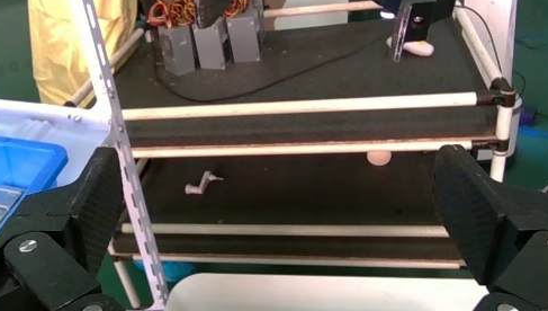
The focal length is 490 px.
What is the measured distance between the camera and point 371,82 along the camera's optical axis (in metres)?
1.249

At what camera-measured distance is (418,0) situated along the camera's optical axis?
0.862 feet

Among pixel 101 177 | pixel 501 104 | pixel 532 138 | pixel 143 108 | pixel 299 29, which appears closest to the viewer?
pixel 101 177

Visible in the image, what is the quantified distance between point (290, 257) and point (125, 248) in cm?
49.7

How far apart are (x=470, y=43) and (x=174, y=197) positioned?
3.290 ft

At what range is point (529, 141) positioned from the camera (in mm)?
2340

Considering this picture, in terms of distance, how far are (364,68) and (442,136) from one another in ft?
1.083

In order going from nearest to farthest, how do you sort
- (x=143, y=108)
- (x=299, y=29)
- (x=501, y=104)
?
(x=501, y=104) → (x=143, y=108) → (x=299, y=29)

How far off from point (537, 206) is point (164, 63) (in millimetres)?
1542

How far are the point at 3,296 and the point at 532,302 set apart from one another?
101 millimetres

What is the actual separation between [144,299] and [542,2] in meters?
3.651

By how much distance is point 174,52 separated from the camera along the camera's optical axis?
1492 millimetres

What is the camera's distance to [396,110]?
1094 millimetres

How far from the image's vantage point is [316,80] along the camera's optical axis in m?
1.323

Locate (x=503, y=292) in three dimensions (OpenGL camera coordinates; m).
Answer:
(0.042, -0.025, -0.093)

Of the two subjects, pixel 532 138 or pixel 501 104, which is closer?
pixel 501 104

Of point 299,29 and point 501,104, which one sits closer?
point 501,104

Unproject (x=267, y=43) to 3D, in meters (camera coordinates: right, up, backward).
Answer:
(-0.025, 0.380, -1.646)

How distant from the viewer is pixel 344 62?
1.399 m

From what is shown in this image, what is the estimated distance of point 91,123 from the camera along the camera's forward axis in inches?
25.13

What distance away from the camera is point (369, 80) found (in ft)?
4.141

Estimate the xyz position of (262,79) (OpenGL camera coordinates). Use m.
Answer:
(-0.034, 0.219, -1.400)

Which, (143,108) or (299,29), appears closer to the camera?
(143,108)
